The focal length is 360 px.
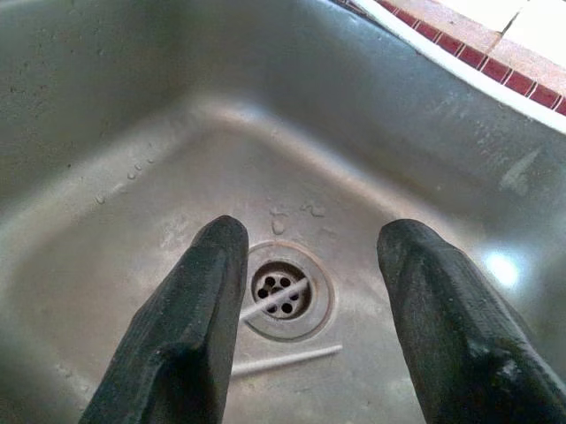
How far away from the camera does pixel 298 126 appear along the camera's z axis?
357 millimetres

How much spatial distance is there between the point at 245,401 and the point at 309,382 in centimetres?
4.8

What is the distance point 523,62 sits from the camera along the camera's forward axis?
28.2 cm

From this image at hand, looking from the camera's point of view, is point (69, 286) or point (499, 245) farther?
point (499, 245)

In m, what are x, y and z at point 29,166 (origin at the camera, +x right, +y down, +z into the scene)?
(-0.184, -0.030, 0.257)

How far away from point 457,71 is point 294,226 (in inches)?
7.13

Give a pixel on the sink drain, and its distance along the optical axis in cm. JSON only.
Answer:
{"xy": [285, 283], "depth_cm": 30.2}

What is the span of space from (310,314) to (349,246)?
3.05 inches

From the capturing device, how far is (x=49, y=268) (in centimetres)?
26.8

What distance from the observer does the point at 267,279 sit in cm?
30.0

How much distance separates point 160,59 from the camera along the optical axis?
0.299 m

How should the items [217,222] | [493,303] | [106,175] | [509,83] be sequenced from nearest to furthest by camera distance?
[493,303] < [217,222] < [509,83] < [106,175]

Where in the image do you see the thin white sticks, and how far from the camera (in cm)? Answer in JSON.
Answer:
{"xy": [283, 359], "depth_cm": 26.6}

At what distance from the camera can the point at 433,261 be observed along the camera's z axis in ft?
0.238

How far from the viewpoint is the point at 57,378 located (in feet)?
0.788

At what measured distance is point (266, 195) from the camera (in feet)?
1.126

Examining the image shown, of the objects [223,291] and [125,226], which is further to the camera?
[125,226]

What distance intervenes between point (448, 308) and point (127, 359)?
0.055m

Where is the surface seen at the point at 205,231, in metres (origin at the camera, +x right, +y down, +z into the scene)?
(-0.019, 0.006, 0.088)
